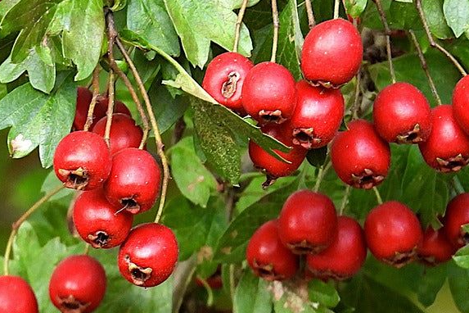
Q: So how far away from us is the glossy red fruit at (x=331, y=53) in this picture?
A: roughly 268mm
Q: From this photo, how wide is the glossy red fruit at (x=331, y=53)?
A: roughly 10mm
